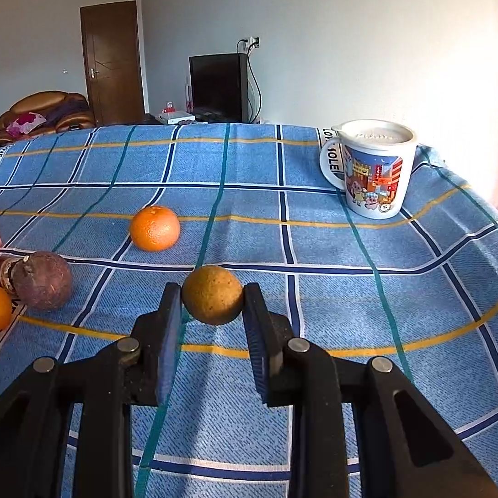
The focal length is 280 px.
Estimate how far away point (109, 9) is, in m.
3.232
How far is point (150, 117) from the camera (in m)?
4.260
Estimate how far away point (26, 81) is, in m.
3.138
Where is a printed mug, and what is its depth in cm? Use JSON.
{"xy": [377, 150], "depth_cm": 23.7}
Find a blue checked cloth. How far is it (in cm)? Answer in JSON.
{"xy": [438, 288], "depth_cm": 17.7}
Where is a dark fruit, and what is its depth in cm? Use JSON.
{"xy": [42, 275], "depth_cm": 17.5}
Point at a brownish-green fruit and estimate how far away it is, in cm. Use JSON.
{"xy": [210, 290], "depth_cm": 11.1}
